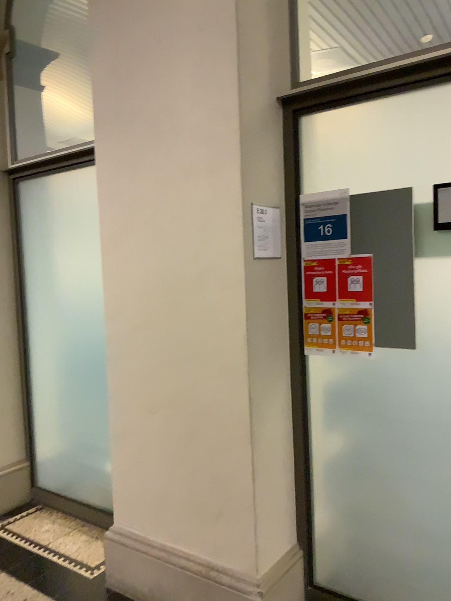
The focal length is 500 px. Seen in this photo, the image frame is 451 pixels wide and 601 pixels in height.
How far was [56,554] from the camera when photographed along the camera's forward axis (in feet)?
8.60

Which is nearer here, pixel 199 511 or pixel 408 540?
pixel 408 540

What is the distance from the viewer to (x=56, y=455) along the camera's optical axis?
329cm

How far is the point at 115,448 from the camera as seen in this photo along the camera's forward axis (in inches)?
93.7

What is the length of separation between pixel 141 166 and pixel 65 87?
171 centimetres

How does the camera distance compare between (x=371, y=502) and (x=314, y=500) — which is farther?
(x=314, y=500)

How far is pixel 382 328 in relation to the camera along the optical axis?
6.34 ft

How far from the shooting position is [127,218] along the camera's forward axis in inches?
88.1

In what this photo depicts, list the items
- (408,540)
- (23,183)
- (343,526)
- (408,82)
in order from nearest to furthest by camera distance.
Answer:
(408,82) → (408,540) → (343,526) → (23,183)

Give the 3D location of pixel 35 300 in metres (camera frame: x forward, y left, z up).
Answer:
(3.32, 1.26, -0.04)

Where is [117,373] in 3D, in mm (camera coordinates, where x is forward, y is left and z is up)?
(2338, 500, -371)

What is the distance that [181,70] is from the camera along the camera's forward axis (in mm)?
2020

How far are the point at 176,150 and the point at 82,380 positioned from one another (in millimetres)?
1638

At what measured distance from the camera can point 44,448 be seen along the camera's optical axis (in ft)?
11.1

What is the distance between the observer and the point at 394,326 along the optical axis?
190cm

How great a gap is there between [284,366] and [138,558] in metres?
1.15

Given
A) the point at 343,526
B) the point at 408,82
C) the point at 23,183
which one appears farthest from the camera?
the point at 23,183

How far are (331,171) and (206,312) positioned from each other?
77cm

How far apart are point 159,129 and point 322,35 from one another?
902 mm

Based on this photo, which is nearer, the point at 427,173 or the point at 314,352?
the point at 427,173

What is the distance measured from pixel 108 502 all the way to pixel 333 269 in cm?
193

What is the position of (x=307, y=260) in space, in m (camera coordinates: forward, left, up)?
(2.11, -0.35, 0.14)

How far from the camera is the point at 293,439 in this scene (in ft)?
7.11
